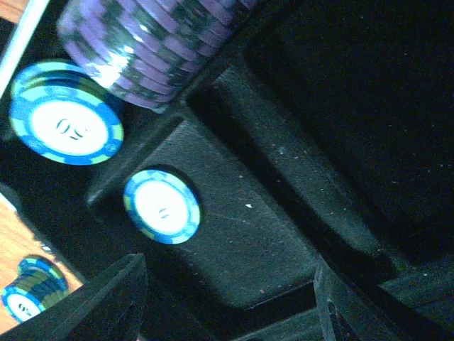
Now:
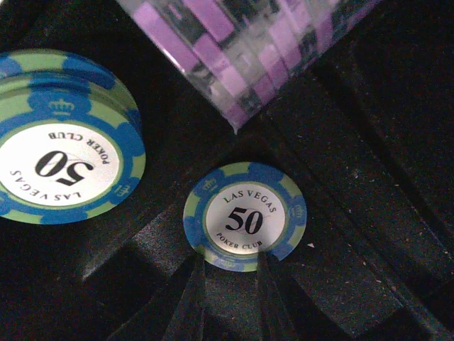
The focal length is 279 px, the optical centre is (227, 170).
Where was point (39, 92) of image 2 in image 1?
moved
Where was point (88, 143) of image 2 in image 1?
moved
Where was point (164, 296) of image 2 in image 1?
on the gripper
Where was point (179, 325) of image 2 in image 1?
on the gripper
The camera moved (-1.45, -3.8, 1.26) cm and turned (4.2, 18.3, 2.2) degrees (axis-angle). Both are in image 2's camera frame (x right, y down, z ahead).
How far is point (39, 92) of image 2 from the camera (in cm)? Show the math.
In image 1: it moved, so can't triangulate
Estimated depth ~ 6.1 cm
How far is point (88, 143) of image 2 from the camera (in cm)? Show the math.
In image 1: it moved, so can't triangulate
Estimated depth ~ 7.2 cm
